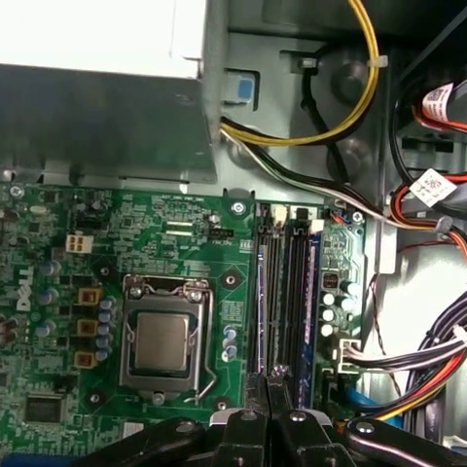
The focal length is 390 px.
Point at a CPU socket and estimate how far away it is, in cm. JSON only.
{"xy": [168, 310], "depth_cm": 22.5}
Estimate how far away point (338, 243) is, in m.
0.23
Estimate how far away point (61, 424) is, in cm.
22.6
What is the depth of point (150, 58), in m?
0.09
